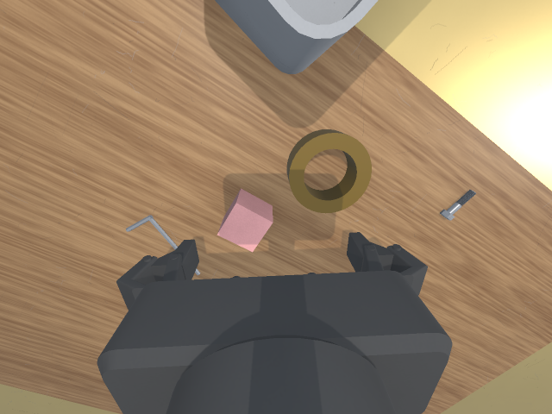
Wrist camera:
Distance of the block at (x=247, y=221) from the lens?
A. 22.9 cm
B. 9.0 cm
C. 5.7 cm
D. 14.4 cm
D.

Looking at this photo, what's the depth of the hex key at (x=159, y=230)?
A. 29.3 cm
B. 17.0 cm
B.

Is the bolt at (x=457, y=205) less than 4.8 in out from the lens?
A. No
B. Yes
A.

